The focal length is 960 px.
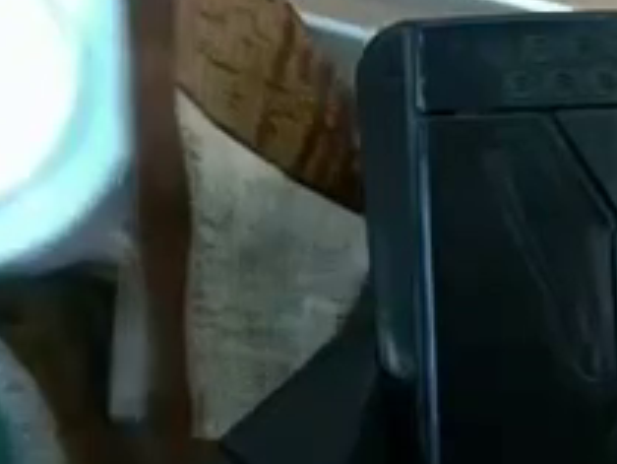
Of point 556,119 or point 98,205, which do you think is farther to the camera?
point 98,205

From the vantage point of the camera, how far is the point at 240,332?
11.3cm

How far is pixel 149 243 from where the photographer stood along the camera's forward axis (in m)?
0.11

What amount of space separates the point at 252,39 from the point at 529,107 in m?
0.04

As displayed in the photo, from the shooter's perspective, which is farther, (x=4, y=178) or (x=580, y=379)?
(x=4, y=178)

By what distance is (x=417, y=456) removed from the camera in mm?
89

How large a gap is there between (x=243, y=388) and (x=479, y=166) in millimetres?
41

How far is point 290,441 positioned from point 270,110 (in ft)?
0.16

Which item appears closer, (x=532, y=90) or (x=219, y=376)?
(x=532, y=90)

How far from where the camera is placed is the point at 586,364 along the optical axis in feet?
0.28

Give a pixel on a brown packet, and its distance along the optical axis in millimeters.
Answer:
(234,66), 112 millimeters

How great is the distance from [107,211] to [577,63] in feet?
0.18

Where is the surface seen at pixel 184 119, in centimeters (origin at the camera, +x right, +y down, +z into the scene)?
(-1.3, -1.2, 10.9)

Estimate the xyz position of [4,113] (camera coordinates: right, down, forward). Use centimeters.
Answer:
(-3.3, -1.3, 11.0)

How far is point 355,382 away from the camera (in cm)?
8.9

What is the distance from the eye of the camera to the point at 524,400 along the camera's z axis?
0.09 meters

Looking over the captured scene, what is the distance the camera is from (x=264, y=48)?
0.12 m

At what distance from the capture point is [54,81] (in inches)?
4.32
